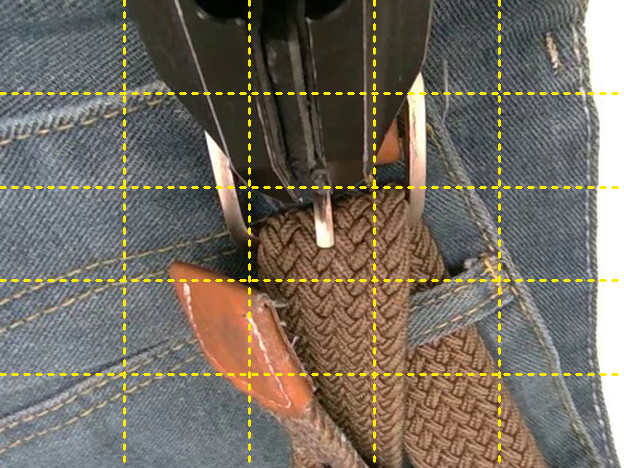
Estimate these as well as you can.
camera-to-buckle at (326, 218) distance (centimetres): 9.3
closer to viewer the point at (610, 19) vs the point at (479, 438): point at (610, 19)
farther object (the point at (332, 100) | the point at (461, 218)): point at (461, 218)
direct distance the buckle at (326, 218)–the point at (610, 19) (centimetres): 6.8
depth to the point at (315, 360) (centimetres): 10.4
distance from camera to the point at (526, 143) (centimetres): 10.0
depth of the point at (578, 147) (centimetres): 10.0
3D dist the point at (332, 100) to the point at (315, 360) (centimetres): 5.9
